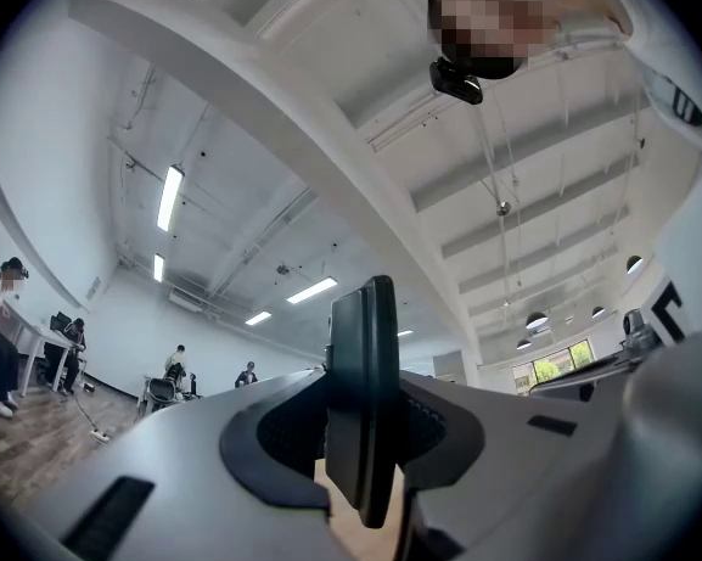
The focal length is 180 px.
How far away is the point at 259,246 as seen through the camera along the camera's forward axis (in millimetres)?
3117

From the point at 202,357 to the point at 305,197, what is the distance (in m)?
5.231

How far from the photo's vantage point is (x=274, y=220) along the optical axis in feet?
8.604

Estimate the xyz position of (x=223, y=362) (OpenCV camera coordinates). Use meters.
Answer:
(-3.820, 2.441, 4.589)

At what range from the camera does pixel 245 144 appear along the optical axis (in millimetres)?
1759

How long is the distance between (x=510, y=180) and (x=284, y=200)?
3465 millimetres

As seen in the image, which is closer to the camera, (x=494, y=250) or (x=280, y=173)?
(x=280, y=173)

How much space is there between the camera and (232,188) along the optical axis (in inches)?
87.89

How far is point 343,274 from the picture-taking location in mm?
4051

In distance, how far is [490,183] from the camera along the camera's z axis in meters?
2.204

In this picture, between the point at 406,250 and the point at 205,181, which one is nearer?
the point at 406,250

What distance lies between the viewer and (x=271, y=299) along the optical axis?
5.006m

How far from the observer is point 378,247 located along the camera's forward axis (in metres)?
1.409

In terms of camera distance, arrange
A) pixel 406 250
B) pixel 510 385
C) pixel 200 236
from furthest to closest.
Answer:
pixel 510 385, pixel 200 236, pixel 406 250

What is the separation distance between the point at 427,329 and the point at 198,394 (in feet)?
22.944

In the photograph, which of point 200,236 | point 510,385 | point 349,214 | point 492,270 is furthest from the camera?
point 510,385

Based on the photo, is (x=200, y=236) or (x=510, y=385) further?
(x=510, y=385)

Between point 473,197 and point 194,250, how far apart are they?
5454 mm

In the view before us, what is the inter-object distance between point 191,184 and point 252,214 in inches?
42.71

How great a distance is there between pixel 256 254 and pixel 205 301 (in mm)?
2625

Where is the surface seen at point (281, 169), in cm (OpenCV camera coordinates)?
(-89.2, -143.3, 208.9)

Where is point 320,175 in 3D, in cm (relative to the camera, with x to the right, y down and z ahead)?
(-17.3, -59.9, 96.2)

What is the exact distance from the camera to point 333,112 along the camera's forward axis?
1365 millimetres
